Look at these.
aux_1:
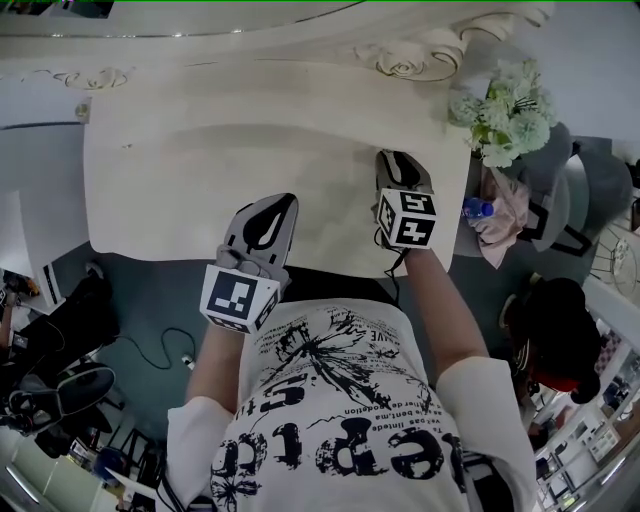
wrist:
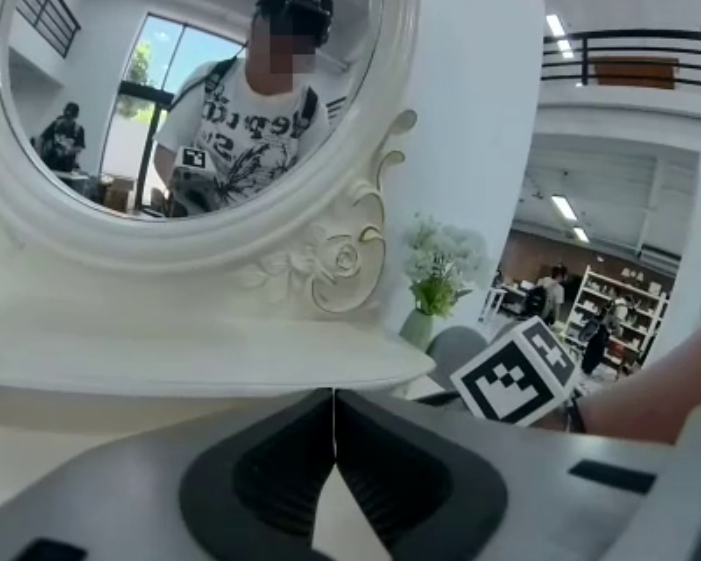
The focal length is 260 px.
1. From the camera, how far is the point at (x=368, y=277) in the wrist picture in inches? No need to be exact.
The point at (x=368, y=277) in the wrist picture sits about 15 inches away.
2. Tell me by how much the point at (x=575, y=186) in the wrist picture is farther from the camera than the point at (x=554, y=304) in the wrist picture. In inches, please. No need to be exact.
Close to 17 inches.
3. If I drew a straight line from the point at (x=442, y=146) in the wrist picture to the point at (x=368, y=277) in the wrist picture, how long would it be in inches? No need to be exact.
Straight line: 11 inches.
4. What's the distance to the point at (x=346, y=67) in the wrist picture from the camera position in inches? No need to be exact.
11 inches.
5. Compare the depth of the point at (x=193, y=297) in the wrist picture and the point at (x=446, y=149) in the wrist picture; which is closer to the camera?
Going with the point at (x=193, y=297) in the wrist picture.
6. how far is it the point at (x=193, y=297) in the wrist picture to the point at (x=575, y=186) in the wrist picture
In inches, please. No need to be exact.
The distance is about 184 inches.
